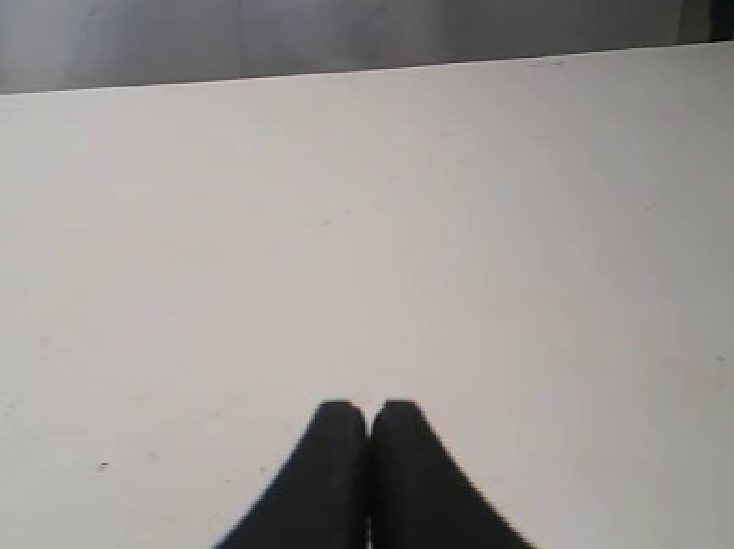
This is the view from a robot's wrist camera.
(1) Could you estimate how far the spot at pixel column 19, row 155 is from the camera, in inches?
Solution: approximately 23.7 inches
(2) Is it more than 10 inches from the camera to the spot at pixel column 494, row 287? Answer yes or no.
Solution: yes
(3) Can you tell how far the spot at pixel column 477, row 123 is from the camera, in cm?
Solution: approximately 59.9 centimetres
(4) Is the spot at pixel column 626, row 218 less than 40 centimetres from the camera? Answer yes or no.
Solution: no
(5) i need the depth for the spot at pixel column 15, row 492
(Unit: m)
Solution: approximately 0.360 metres
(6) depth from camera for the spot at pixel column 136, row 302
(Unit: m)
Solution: approximately 0.458 metres
